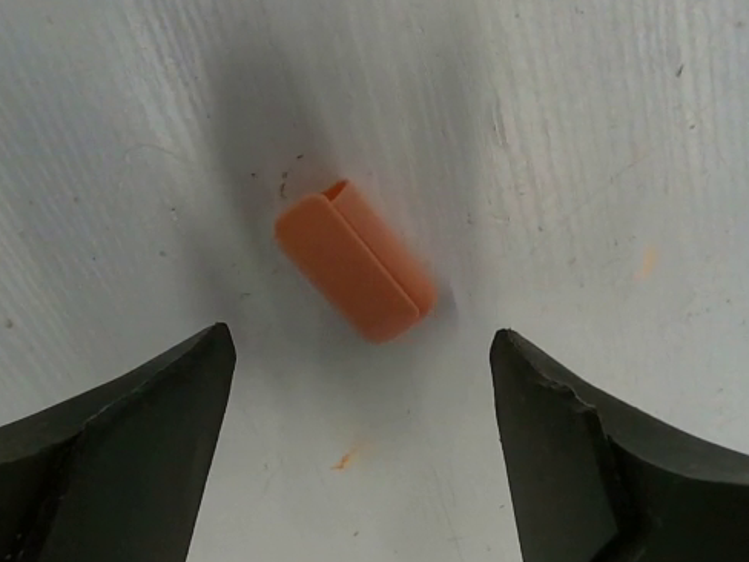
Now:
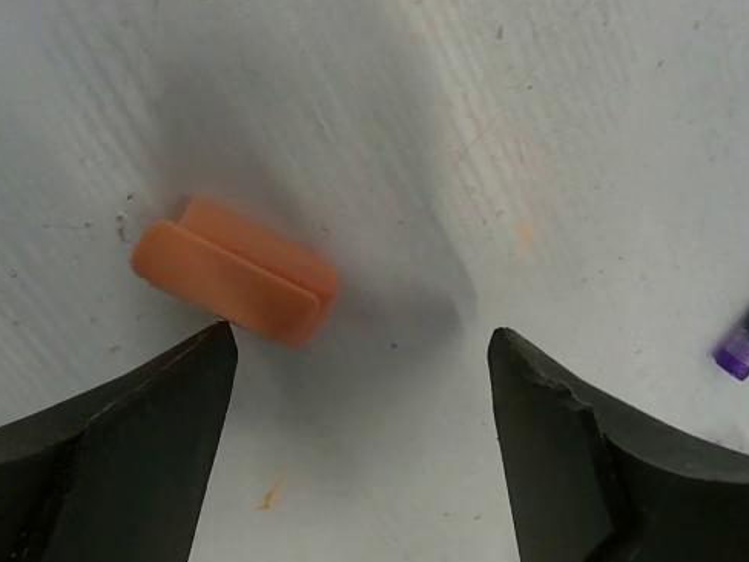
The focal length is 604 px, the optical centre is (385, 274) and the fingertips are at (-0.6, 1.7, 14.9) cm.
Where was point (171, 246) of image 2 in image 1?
[317, 224]
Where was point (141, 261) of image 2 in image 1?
[287, 235]
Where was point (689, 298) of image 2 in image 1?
out of view
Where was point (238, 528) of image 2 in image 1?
[310, 484]
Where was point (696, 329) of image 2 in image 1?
out of view
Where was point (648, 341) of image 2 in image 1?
[732, 383]
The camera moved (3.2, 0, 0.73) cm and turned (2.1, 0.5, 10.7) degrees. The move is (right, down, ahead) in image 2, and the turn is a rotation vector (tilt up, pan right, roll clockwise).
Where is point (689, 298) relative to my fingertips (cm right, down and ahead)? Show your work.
In image 1: out of view, so can't triangulate
Estimated depth ≈ 16.8 cm
Right of the camera = (x − centre x) × depth / focal length = (689 − 385) × 16.8 / 604 = 8.5 cm
Down from the camera = (y − centre y) × depth / focal length = (298 − 274) × 16.8 / 604 = 0.7 cm
From the fingertips = (right, down, depth) − fingertips = (8.5, 0.7, 16.8) − (-0.6, 1.7, 14.9) = (9.1, -1.0, 1.9) cm
Between the fingers? no
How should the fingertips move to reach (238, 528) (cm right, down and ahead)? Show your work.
In image 1: (310, 484)
Lens distortion: small
With the camera's turn undone = (310, 484) rotated by (-2.1, -0.5, -10.7) degrees = (347, 520)
Shift in x = 347 − 238 = 109 px
Pixels from centre = 347 − 385 = -38 px
Depth = (focal length × move right − pixels from centre × move ahead) / shift = (604 × 3.2 − (-38) × 0.73) / 109 = (1932.8 − (-27.74)) / 109 = 1960.54 / 109 = 18.0 cm
Right of the camera = (x − centre x) × depth / focal length = (238 − 385) × 18.0 / 604 = -4.4 cm
Down from the camera = (y − centre y) × depth / focal length = (528 − 274) × 18.0 / 604 = 7.6 cm
From the fingertips = (right, down, depth) − fingertips = (-4.4, 7.6, 18.0) − (-0.6, 1.7, 14.9) = (-3.8, 5.9, 3.1) cm
Between the fingers? no
